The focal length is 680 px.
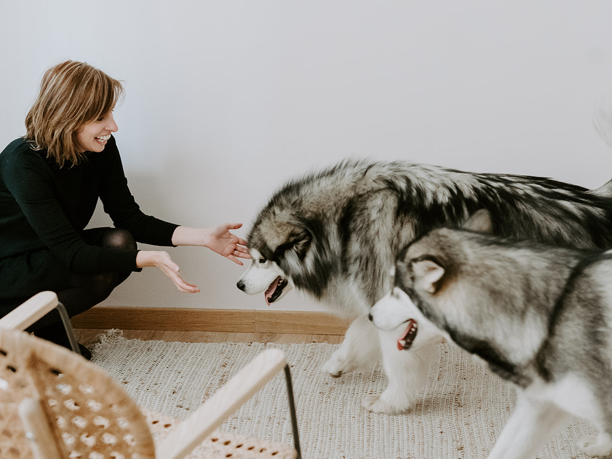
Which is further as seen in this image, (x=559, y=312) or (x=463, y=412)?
(x=463, y=412)

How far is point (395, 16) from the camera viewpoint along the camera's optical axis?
218 cm

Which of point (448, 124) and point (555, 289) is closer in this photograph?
point (555, 289)

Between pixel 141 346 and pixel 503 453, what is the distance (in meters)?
1.46

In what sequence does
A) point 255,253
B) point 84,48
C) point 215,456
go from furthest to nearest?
1. point 84,48
2. point 255,253
3. point 215,456

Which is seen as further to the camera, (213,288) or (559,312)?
(213,288)

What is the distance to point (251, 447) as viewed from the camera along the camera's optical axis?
3.82 ft

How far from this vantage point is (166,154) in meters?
2.41

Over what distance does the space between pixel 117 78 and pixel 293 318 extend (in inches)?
41.8

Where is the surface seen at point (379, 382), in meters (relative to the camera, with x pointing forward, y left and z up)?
(2.21, -0.24, -0.50)

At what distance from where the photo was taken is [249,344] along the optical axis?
248 cm

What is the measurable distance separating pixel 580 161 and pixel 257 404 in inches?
51.3

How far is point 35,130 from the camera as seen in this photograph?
6.61 feet

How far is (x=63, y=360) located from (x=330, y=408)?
1.44 metres

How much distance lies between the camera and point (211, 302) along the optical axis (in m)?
2.58

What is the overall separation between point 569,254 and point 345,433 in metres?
0.93

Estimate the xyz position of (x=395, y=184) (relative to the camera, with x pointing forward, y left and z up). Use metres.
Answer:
(1.82, -0.24, 0.12)

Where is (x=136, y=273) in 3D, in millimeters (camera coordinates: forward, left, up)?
(2589, 646, -166)

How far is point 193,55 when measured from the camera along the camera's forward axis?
7.56 ft

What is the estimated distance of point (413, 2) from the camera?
217cm

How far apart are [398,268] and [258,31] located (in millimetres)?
1205

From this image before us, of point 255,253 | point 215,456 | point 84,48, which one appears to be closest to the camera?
point 215,456

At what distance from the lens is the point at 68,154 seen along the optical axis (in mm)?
2019
